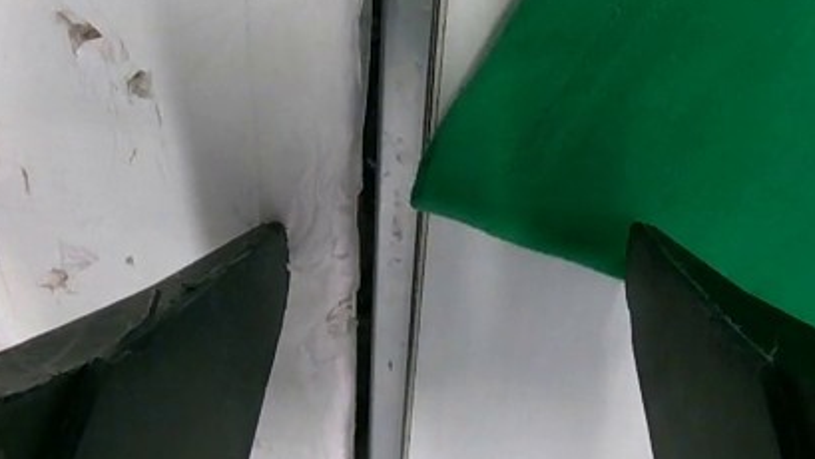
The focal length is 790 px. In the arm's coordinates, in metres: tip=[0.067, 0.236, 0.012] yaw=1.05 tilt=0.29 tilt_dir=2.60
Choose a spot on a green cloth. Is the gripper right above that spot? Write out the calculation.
Green cloth: at (806, 46)
Spot straight below the gripper: (455, 221)
Error right in the picture ≈ 0.059 m
Error up in the picture ≈ 0.040 m
Picture right, in the arm's axes = (cos(yaw), sin(yaw)) = (cos(1.05), sin(1.05)) = (0.498, 0.867)
Picture up, in the arm's axes = (-sin(yaw), cos(yaw)) = (-0.867, 0.498)
Move = error right × picture right + error up × picture up = 0.059 × (0.498, 0.867) + 0.040 × (-0.867, 0.498) = (-0.005, 0.071) m
Goal = tip + move = (0.067, 0.236) + (-0.005, 0.071) = (0.062, 0.307) m
Distance to move = √((-0.005)² + 0.071²) = 0.071 m
Lined up (within 0.02 m)? 0.071 ≥ 0.02, so no
